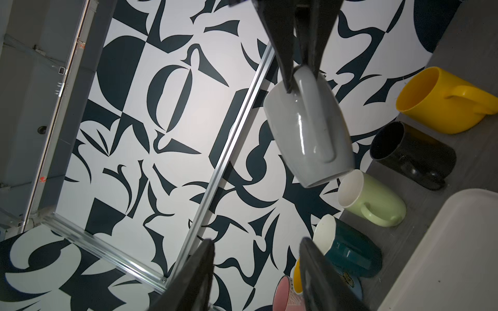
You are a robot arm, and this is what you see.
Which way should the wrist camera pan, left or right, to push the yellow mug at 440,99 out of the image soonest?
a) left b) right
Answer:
a) left
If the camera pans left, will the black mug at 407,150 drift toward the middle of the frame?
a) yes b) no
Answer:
b) no
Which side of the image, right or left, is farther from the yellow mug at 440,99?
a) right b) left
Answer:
b) left
